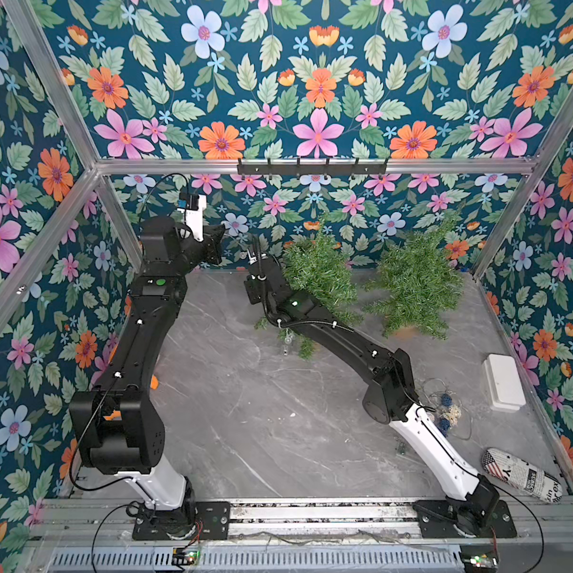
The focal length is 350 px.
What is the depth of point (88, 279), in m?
0.96
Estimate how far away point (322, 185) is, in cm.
101.6
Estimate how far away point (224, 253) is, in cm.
120.6
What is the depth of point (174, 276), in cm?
63.5
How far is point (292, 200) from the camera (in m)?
1.06
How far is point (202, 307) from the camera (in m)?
1.13
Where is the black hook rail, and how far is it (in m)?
(244, 169), 0.933 m
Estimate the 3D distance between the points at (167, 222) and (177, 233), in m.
0.12
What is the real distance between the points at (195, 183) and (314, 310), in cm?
56.3
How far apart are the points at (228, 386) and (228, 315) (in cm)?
24.2
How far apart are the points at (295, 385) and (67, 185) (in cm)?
77.1
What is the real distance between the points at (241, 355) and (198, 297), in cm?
27.7
